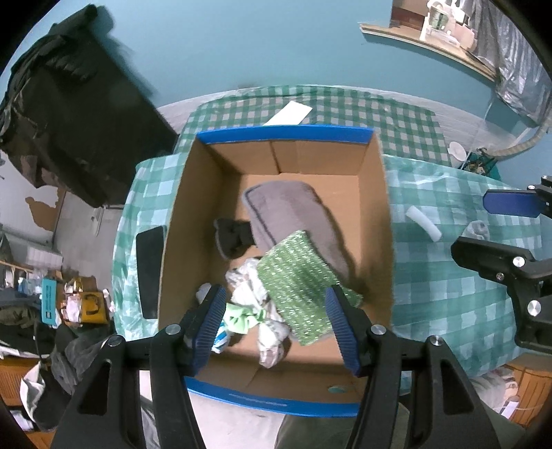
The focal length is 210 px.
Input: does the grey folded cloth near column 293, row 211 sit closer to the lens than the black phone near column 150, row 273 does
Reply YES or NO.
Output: YES
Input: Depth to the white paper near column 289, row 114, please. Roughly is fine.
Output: It's 76 centimeters away.
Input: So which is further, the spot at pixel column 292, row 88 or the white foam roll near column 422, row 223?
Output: That's the spot at pixel column 292, row 88.
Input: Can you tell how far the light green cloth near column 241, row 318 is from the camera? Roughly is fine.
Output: That's 24 centimeters.
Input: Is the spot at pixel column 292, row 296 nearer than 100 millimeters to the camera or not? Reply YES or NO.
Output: NO
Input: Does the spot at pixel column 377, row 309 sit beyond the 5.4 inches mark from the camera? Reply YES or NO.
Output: YES
